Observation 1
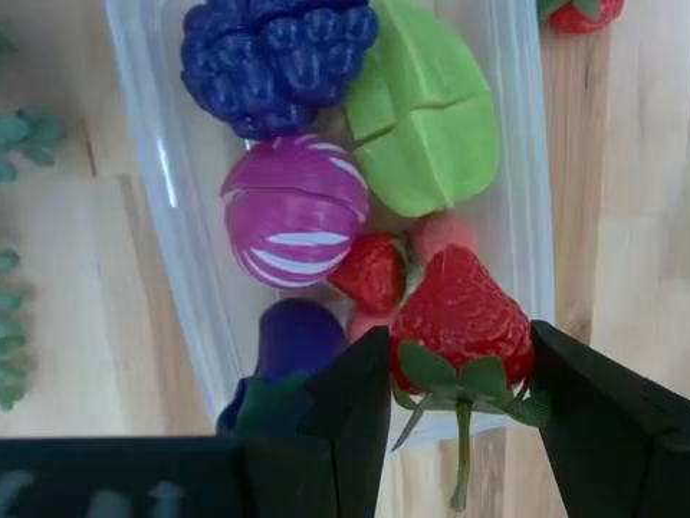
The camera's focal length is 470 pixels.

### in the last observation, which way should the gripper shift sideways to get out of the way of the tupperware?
Left.

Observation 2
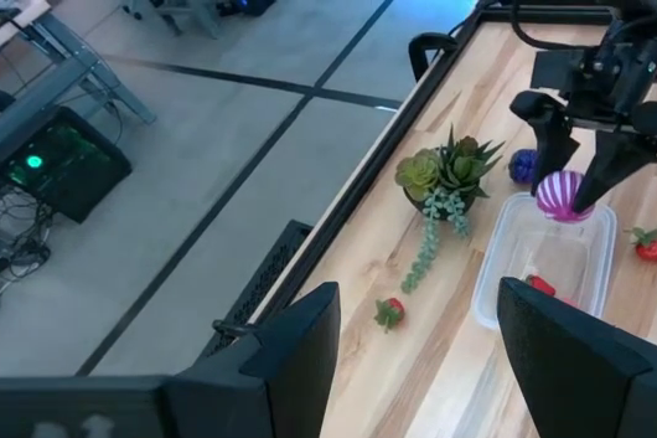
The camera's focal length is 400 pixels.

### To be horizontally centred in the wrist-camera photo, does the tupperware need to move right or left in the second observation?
Left.

